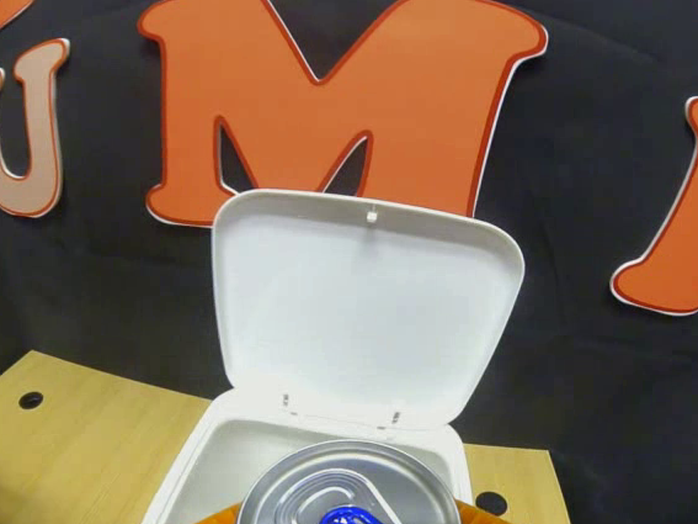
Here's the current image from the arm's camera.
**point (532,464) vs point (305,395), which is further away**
point (532,464)

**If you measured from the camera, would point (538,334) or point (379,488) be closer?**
point (379,488)

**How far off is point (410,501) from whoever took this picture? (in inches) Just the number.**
3.4

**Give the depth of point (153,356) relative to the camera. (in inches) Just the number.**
19.2

